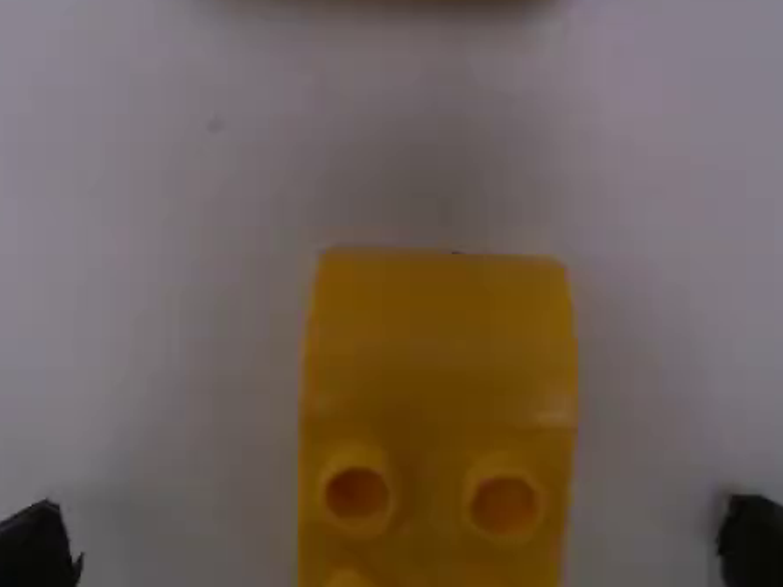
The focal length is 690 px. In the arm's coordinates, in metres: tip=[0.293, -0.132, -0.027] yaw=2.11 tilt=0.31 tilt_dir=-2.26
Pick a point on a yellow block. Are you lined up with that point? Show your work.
Yellow block: pixel (438, 466)
Going straight down, the gripper lands at: (400, 536)
Error right in the picture ≈ 0.006 m
Error up in the picture ≈ 0.018 m
Picture right, in the arm's axes = (cos(yaw), sin(yaw)) = (cos(2.11), sin(2.11)) = (-0.513, 0.858)
Picture up, in the arm's axes = (-sin(yaw), cos(yaw)) = (-0.858, -0.513)
Move = error right · picture right + error up · picture up = 0.006 · (-0.513, 0.858) + 0.018 · (-0.858, -0.513) = (-0.019, -0.004) m
Target = tip + move = (0.293, -0.132) + (-0.019, -0.004) = (0.274, -0.136) m
Length of the move = √((-0.019)² + (-0.004)²) = 0.019 m
Lined up (within 0.02 m)? 0.019 < 0.02, so yes
